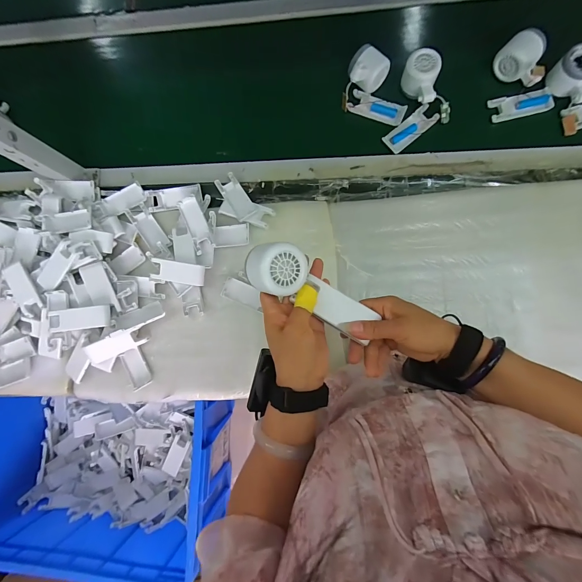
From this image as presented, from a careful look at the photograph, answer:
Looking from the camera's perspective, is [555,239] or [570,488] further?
[555,239]

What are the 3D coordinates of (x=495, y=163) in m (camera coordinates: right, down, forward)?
(0.360, -0.225, 0.524)

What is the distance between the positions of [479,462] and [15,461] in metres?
0.982

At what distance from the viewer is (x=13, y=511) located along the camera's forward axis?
0.699 m

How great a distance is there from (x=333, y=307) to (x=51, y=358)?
0.558m

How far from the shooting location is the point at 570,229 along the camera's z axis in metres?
0.484

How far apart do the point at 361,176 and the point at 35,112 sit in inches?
30.44

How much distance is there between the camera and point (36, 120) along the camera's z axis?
0.709 metres

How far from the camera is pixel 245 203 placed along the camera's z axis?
0.542 meters

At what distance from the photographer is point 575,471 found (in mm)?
196

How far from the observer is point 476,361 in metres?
0.317

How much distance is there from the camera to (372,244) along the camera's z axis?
20.99 inches

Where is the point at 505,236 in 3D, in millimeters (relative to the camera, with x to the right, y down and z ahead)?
(364, -93, 504)

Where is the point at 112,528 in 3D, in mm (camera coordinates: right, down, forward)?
(-409, 547, 683)

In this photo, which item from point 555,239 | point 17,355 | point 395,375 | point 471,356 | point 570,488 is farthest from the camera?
point 17,355

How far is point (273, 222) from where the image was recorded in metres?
0.542

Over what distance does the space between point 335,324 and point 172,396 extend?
366 mm

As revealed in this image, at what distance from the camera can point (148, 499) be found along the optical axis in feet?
2.349

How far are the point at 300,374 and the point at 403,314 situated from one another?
131mm

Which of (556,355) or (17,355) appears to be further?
(17,355)

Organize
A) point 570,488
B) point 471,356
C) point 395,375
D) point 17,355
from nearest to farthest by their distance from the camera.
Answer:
point 570,488, point 471,356, point 395,375, point 17,355

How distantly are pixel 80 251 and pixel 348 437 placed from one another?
53.8 centimetres

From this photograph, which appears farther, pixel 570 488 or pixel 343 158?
pixel 343 158
